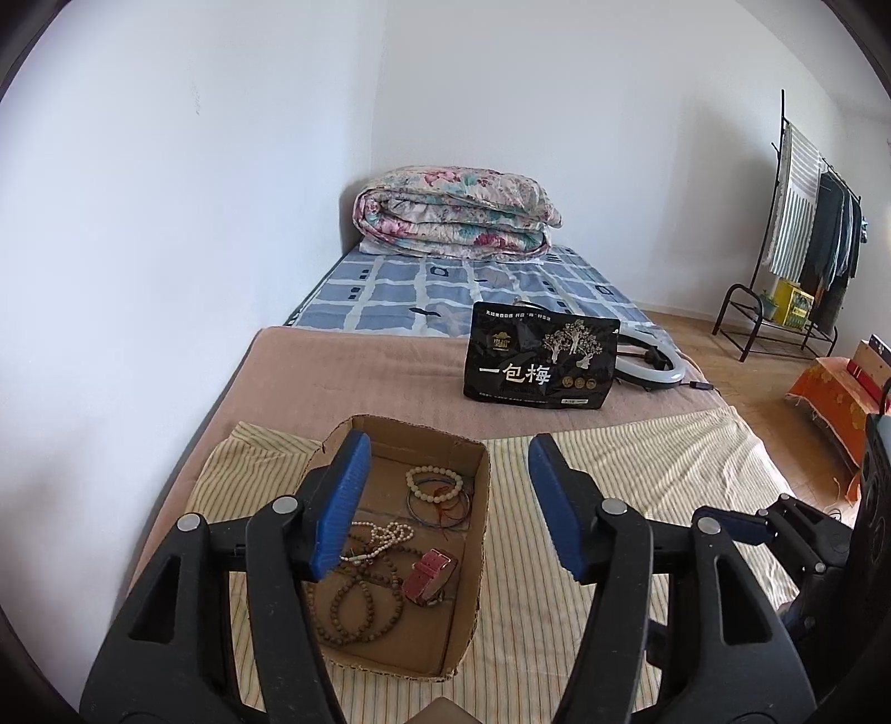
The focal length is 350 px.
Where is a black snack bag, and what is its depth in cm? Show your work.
Pixel: (541, 356)
Edges: (537, 408), (549, 309)
Size in the image = sqrt((549 - 537)^2 + (408 - 309)^2) = 100 px
Real size ≈ 15.4 cm
Distance = focal length * real size / size in the image = 350 * 15.4 / 100 = 53.9 cm
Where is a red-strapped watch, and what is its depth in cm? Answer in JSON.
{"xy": [429, 573], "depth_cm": 23.7}
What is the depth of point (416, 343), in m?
0.645
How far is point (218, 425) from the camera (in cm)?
40.5
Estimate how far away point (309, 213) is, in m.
0.800
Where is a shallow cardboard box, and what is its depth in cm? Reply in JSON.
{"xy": [478, 534], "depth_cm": 28.6}
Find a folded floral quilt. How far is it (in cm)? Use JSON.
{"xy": [457, 211], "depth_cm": 112.6}
